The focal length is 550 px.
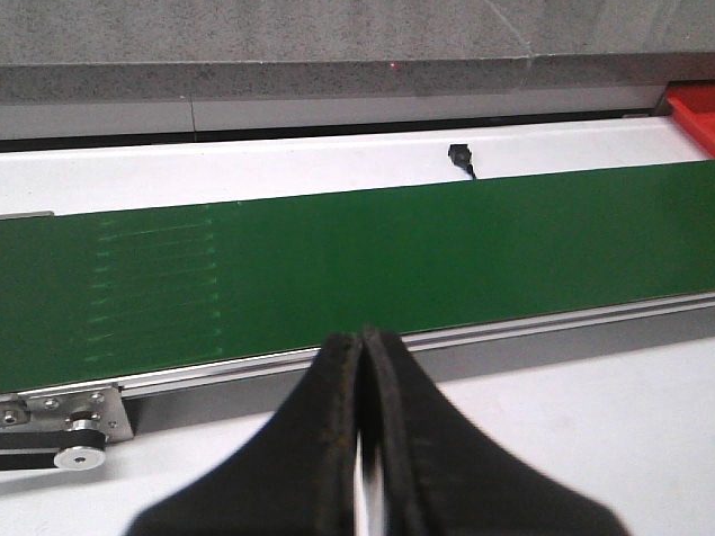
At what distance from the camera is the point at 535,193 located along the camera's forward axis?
47.8 centimetres

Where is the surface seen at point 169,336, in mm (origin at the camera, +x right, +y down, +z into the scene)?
(-119, 43, 352)

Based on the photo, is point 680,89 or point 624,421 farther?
point 680,89

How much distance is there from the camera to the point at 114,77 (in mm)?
522

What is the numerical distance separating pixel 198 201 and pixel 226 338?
0.735 feet

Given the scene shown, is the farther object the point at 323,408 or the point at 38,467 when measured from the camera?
the point at 38,467

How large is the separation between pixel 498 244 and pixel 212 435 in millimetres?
252

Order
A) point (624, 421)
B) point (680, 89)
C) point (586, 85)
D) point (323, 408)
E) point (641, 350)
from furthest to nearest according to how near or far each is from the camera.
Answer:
1. point (680, 89)
2. point (586, 85)
3. point (641, 350)
4. point (624, 421)
5. point (323, 408)

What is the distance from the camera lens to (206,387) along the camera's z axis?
40.8 cm

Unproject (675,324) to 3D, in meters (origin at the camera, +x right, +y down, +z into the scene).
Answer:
(0.275, 0.049, 0.485)

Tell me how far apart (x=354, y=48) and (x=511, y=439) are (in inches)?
16.05

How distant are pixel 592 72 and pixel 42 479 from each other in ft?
2.168

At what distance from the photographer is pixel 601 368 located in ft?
1.471

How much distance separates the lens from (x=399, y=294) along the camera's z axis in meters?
0.390

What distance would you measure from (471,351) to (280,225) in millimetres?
183

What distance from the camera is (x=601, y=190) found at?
1.595 feet

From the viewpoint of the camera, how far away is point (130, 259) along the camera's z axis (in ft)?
1.284

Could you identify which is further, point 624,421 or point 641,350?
point 641,350

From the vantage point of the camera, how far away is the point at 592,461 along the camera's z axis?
395mm

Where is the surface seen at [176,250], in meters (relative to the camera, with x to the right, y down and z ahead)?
(-0.131, -0.013, 0.401)

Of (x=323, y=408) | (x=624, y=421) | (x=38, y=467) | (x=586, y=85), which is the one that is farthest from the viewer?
(x=586, y=85)

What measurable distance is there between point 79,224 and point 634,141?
2.051 feet

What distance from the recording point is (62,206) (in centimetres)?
51.5
